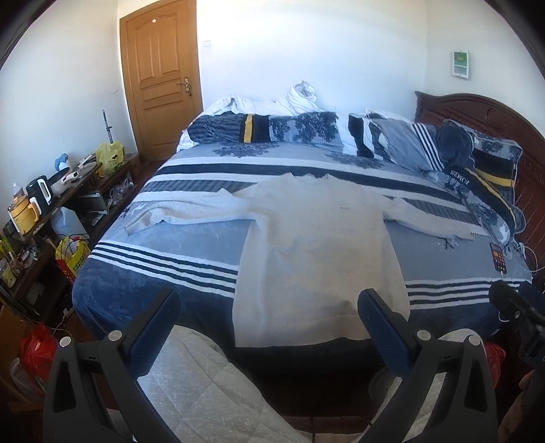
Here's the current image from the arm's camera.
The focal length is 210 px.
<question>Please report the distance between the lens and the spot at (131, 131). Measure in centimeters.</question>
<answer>around 202.7 cm</answer>
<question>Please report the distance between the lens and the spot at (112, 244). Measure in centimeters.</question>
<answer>around 54.3 cm</answer>
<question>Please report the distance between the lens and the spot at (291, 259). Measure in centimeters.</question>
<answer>around 49.1 cm</answer>
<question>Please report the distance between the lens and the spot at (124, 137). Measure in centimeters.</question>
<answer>around 193.3 cm</answer>
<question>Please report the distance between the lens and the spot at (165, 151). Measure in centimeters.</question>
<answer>around 225.1 cm</answer>
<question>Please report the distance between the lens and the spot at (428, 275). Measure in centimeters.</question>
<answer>around 45.1 cm</answer>
